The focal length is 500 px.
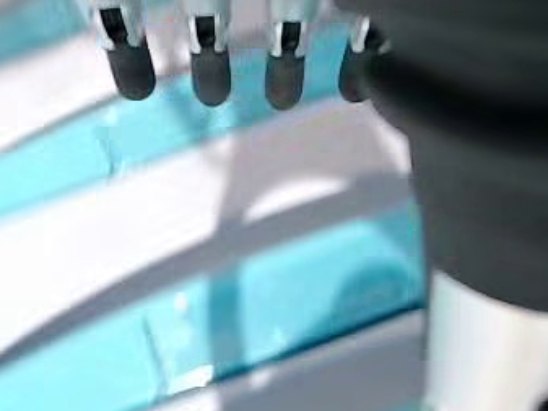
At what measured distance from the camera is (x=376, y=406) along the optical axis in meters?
0.169

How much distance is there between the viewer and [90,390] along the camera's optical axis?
0.184m

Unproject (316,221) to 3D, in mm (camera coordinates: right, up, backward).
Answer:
(18, -7, -215)

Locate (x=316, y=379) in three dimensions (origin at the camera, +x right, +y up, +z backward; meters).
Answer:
(0.016, -0.064, -0.177)

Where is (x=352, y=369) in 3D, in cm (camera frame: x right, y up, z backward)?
(2.9, -6.0, -17.8)

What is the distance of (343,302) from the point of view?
0.630ft

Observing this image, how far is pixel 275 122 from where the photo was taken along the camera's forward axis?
0.249m

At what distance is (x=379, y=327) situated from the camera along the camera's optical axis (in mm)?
185

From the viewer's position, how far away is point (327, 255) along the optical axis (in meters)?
0.204

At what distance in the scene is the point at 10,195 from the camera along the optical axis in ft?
0.809

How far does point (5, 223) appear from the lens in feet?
0.781

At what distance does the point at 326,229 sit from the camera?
0.211 m
